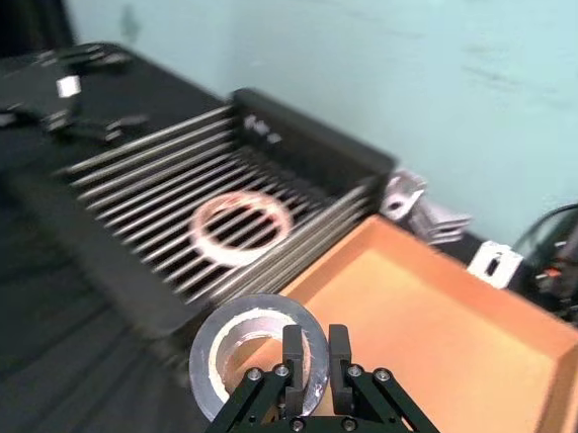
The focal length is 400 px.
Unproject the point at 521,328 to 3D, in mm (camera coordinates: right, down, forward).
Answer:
(196, 94, 328)

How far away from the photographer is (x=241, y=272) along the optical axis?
0.27 m

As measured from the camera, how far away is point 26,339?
0.31 metres

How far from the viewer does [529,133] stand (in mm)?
363

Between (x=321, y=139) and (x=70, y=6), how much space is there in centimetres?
87.0

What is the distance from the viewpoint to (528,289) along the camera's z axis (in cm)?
38.1

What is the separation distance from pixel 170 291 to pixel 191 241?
0.488ft

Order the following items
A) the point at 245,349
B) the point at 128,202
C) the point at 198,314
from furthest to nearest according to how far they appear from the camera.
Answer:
1. the point at 128,202
2. the point at 245,349
3. the point at 198,314

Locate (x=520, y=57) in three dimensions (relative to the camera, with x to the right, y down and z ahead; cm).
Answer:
(20.5, -14.1, 34.3)

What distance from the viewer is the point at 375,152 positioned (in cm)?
38.5

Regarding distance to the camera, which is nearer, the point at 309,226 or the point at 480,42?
the point at 309,226

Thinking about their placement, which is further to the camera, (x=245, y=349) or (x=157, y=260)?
(x=157, y=260)

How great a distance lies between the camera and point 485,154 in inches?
15.80

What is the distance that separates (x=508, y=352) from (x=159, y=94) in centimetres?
60.6

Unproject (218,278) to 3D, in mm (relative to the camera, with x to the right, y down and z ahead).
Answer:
(-63, 55, 356)

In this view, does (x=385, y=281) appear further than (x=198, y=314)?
Yes

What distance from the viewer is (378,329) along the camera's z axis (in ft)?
1.10

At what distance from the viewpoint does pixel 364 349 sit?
0.32 meters

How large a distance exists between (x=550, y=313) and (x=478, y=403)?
132 mm

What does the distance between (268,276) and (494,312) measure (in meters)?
0.20

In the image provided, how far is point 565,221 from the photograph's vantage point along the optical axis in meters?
0.37

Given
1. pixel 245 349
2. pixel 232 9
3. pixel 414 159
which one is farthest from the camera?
pixel 232 9

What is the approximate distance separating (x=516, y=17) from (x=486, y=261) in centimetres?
22.0
